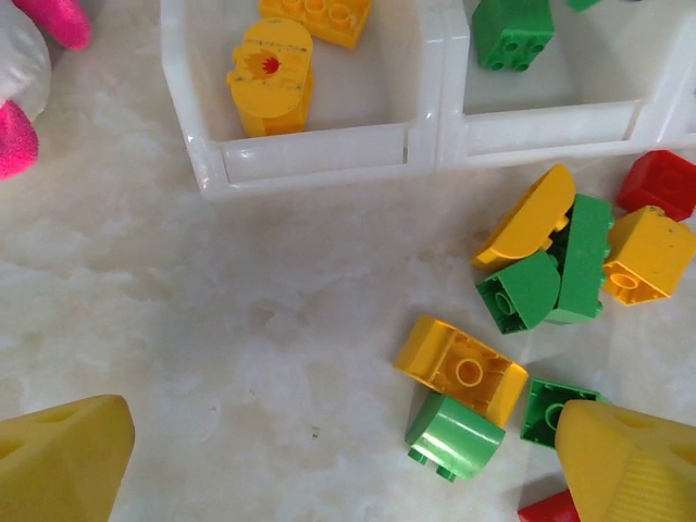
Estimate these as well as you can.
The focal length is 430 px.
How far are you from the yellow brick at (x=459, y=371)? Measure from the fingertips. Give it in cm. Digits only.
13
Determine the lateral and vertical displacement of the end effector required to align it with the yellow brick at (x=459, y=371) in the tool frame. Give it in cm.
right: 6, down: 7
